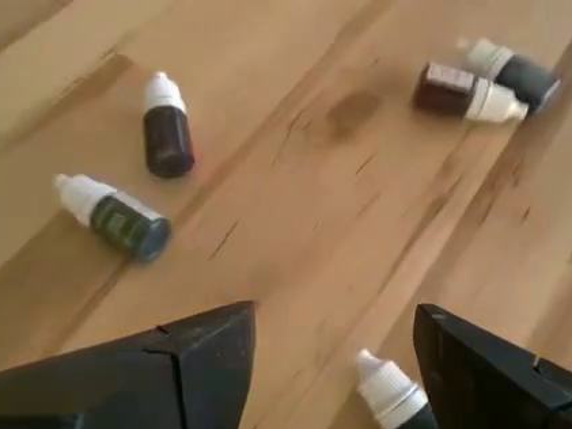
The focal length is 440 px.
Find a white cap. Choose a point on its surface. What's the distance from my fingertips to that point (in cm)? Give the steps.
Where the fingertips would meet: pixel (341, 318), depth ~ 10.9 cm
White cap: pixel (394, 395), depth ~ 14.2 cm
Forward = object depth - fingertip depth = 14.2 - 10.9 = 3.3 cm
Right of the fingertips ~ 2.0 cm
Down from the fingertips ~ 3.1 cm
Distance = sqrt(forward**2 + right**2 + down**2) = sqrt(3.3**2 + 2.0**2 + 3.1**2) = 4.9 cm
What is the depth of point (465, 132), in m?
0.206
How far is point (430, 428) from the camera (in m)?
0.139
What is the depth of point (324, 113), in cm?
20.7
